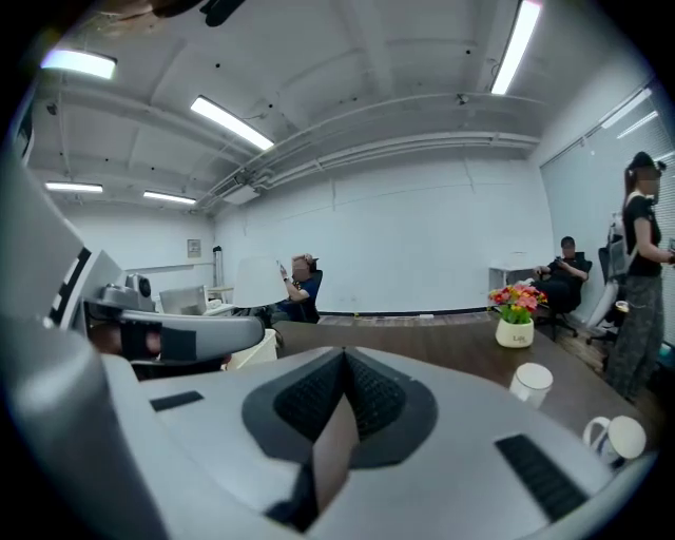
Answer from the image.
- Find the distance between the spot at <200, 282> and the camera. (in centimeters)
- Roughly 381.8 cm.
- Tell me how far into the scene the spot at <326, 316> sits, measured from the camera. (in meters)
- 2.950 m.
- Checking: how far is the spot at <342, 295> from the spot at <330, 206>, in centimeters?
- Just about 170.5 cm.
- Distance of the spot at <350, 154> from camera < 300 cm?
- Yes
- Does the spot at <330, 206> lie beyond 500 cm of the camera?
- No
